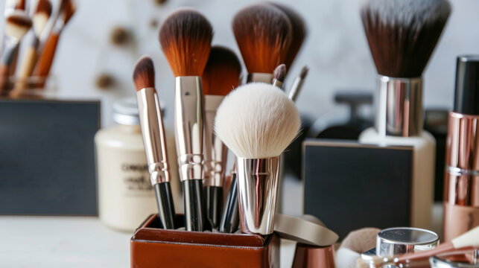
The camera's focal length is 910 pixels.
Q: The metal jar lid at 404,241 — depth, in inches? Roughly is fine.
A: Roughly 21 in from the viewpoint.
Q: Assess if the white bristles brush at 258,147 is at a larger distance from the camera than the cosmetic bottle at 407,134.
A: Nope.
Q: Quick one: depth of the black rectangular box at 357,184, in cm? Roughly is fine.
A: About 66 cm from the camera.
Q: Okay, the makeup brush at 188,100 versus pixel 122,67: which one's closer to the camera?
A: The makeup brush at 188,100 is in front.
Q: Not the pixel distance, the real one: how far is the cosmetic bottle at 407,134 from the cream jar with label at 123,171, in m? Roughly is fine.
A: 0.21 m or so.
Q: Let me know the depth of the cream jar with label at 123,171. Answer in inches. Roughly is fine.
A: I'd say 27 in.
